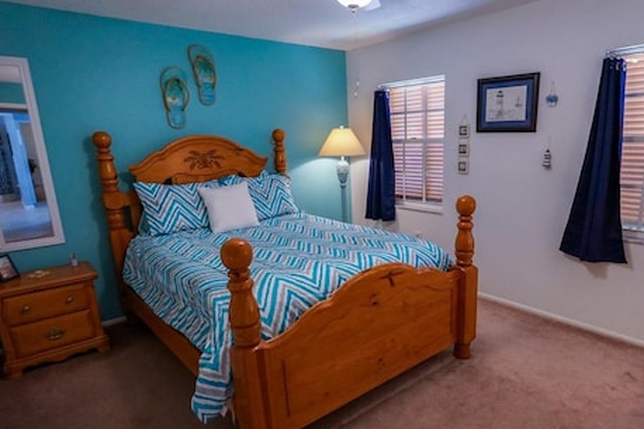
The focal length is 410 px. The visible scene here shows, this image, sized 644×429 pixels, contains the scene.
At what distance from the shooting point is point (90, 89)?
120 inches

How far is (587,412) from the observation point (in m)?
1.79

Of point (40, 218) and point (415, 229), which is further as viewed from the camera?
point (415, 229)

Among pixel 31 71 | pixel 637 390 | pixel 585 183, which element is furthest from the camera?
pixel 31 71

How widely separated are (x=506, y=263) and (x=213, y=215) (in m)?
2.24

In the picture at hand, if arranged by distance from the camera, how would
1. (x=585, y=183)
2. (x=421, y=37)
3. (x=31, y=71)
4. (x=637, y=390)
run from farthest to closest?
(x=421, y=37) → (x=31, y=71) → (x=585, y=183) → (x=637, y=390)

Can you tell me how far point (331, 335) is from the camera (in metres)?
1.78

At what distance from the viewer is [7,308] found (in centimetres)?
251

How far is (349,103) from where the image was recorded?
4.25m

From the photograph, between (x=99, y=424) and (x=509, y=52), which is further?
(x=509, y=52)

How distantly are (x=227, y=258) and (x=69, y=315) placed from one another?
1.80 meters

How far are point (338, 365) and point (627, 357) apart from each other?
1.80 m

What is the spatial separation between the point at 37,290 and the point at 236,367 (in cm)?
166

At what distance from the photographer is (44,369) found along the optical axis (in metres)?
2.66

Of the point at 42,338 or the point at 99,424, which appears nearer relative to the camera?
the point at 99,424

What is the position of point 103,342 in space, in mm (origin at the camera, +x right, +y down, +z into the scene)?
(-1395, 840, 2805)

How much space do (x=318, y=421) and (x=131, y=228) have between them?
209cm

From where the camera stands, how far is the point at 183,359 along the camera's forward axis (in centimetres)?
219

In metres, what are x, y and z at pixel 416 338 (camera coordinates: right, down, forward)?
(0.52, 0.67, 2.11)

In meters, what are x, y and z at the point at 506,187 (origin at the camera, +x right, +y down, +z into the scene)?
(1.39, -0.20, 2.94)

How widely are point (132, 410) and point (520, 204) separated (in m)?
2.74

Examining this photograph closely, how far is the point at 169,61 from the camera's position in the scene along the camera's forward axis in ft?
10.9

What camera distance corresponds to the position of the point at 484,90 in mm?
2974
